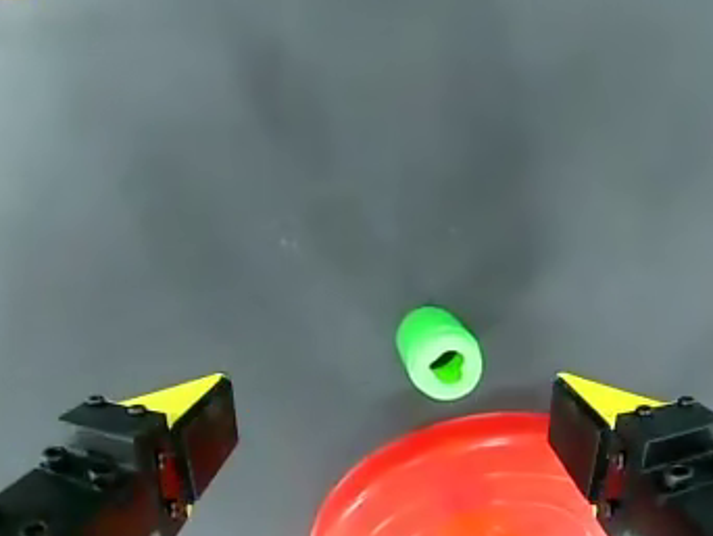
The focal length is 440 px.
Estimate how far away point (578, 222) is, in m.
0.19
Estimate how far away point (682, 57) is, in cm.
20.1
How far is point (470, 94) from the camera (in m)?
0.19
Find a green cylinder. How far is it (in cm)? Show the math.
Position in the image: (436, 347)
Edges: (408, 368), (473, 336)
Size in pixels = sqrt((473 - 408)**2 + (368 - 336)**2) = 72 px
Actual size ~ 2.3 cm
Depth = focal length * actual size / size in pixels = 440 * 2.3 / 72 = 14.1 cm
